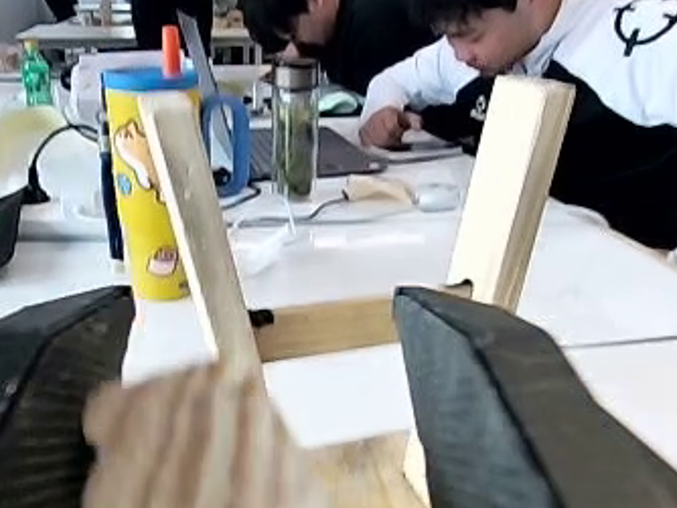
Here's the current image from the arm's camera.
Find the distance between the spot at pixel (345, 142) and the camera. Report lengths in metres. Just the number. 1.141
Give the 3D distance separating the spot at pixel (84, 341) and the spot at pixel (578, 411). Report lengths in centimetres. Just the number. 5.4
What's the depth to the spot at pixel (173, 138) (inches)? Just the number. 8.4
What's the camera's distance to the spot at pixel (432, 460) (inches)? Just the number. 3.2
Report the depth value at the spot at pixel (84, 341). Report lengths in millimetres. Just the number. 70
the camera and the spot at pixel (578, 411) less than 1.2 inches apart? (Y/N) N.
